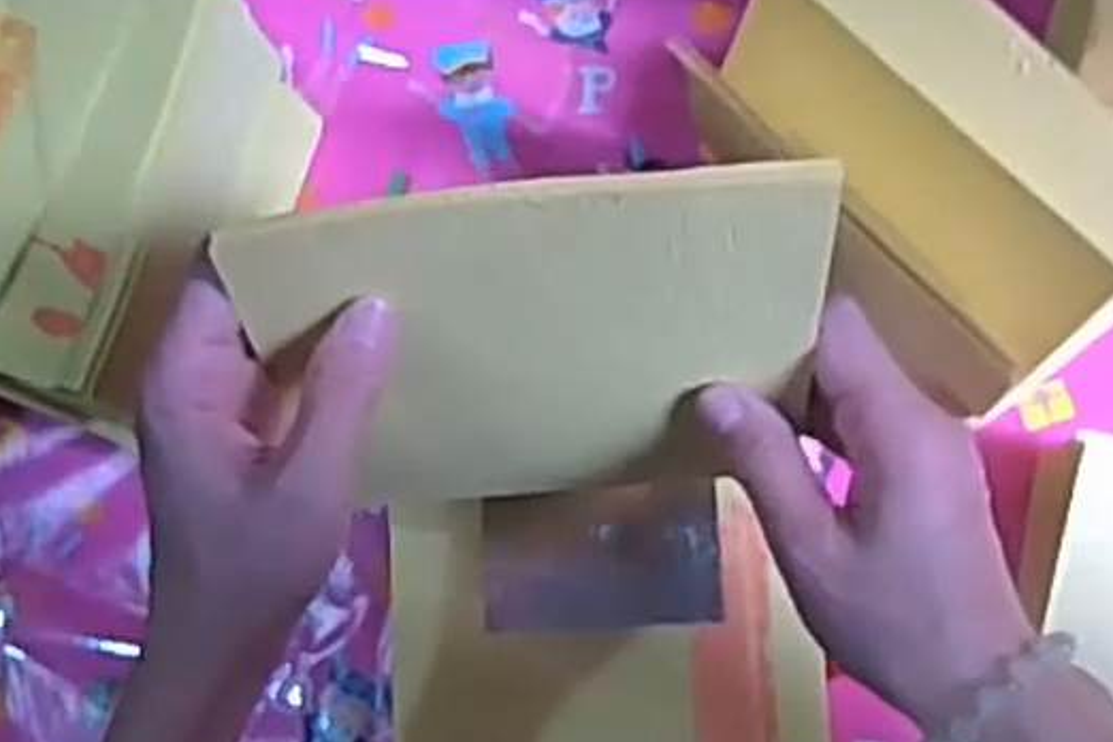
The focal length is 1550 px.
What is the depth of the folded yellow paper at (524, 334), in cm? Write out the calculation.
Edge pixels: (214, 277), (841, 207)
Physical span ≈ 18.5 cm
Apparent span = √((841 − 214)² + (277 − 207)²) = 631 px
Depth = focal length × physical span / apparent span = 1550 × 18.5 / 631 = 45.4 cm
